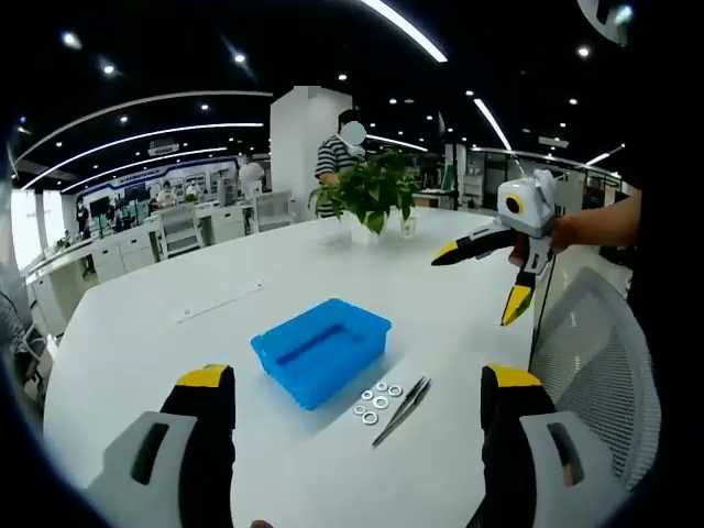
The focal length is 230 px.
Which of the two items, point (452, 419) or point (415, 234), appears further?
point (415, 234)

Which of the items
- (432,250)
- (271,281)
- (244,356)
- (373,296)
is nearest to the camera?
(244,356)

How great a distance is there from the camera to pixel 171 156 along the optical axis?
406.4 cm

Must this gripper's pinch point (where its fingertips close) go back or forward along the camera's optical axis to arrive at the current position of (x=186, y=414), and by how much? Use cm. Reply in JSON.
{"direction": "back", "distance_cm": 6.2}

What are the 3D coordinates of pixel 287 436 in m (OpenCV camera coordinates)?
(-0.078, 0.191, 0.199)

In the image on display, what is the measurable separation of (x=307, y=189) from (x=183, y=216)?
5.692ft

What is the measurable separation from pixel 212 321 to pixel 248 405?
0.237 m

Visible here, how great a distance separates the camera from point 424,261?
0.700 meters

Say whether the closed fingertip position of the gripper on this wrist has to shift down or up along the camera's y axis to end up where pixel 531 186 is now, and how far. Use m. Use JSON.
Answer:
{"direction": "up", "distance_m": 0.150}

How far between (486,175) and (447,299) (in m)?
6.383

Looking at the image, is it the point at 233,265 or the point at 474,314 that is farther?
the point at 233,265

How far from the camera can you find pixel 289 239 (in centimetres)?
98.0

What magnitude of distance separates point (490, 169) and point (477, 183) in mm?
542

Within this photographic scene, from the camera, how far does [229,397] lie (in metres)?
0.077

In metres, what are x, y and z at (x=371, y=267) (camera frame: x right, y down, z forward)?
(0.040, 0.008, 0.664)

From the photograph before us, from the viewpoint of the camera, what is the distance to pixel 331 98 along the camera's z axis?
3017 millimetres

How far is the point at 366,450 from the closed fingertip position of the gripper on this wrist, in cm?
15.3

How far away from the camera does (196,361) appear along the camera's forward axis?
0.956ft

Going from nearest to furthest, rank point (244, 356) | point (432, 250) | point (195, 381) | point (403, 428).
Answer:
point (195, 381) < point (403, 428) < point (244, 356) < point (432, 250)

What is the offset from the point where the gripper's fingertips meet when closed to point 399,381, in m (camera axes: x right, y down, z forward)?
(0.054, 0.098, 0.166)

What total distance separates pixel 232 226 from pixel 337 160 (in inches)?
62.31

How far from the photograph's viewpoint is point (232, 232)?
242.2cm

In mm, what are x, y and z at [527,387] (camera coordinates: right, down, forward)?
(72, 52, 69)

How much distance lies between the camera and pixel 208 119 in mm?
3424

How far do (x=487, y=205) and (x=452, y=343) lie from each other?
251.75 inches

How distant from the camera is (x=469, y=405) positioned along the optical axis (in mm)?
227

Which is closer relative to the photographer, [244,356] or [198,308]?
[244,356]
